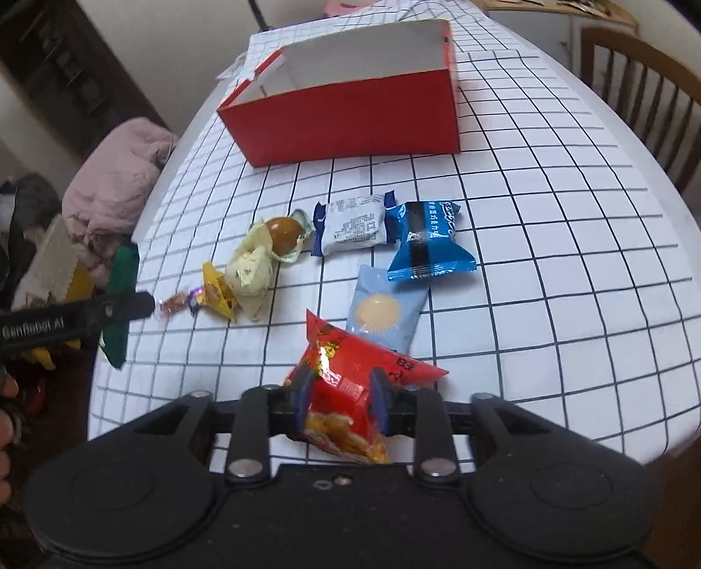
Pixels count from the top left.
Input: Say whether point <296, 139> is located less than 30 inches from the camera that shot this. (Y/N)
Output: Y.
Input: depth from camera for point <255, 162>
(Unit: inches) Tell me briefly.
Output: I'd estimate 16.5 inches.
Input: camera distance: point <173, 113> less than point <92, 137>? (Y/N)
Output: Y.
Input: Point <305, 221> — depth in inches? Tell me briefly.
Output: 12.8 inches, roughly.
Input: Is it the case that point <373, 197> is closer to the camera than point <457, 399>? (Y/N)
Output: N.
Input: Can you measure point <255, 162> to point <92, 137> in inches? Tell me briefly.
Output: Approximately 144.9 inches.
